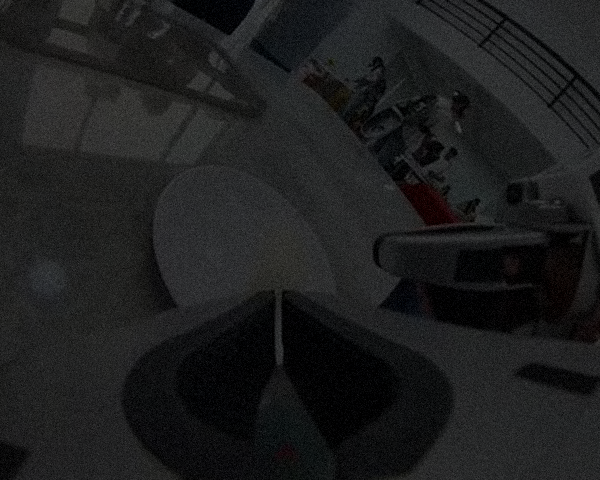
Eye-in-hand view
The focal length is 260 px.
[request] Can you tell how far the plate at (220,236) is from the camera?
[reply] I'd say 18.7cm.
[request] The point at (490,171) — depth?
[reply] About 603.2cm from the camera.
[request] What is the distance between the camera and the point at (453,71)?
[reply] Maybe 387.2cm.
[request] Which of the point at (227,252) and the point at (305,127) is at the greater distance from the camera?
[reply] The point at (305,127) is the farther one.
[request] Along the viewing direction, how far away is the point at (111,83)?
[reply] 17.1cm, roughly.
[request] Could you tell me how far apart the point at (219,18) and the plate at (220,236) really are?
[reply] About 142.5cm.
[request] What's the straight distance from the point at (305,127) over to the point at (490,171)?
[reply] The distance is about 752.3cm.
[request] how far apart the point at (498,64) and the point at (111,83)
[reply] About 514.3cm apart.
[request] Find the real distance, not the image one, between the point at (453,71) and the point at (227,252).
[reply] Approximately 555.8cm.
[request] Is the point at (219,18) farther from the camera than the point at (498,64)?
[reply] no
